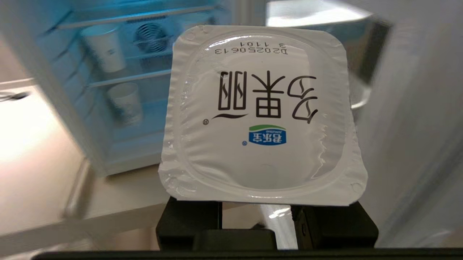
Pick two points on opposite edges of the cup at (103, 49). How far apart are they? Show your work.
Actual size ≈ 10.0 cm
Opposite edges: (99, 24), (107, 72)
Apparent size = √((107 - 99)² + (72 - 24)²) = 49 px
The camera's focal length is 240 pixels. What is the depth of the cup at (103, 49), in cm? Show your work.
Distance from the camera = focal length · actual size / apparent size = 240 · 10.0 / 49 = 49.0 cm
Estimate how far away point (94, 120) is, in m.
0.503
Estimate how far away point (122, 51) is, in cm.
54.4
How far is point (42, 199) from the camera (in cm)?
52.5
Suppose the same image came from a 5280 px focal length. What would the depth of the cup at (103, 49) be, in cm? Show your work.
Distance from the camera = focal length · actual size / apparent size = 5280 · 10.0 / 49 = 1077.6 cm
